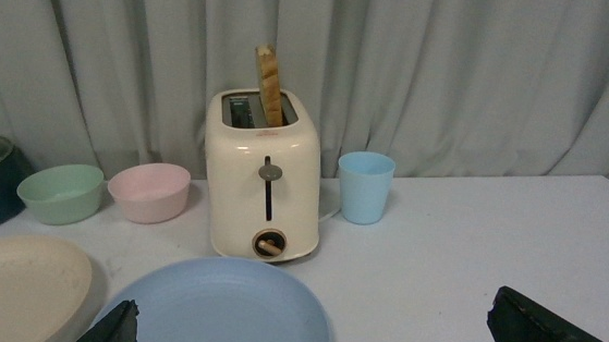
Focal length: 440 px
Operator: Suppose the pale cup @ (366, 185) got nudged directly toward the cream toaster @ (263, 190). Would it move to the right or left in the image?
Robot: Left.
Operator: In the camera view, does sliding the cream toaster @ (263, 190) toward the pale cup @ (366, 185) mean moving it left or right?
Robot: Right.
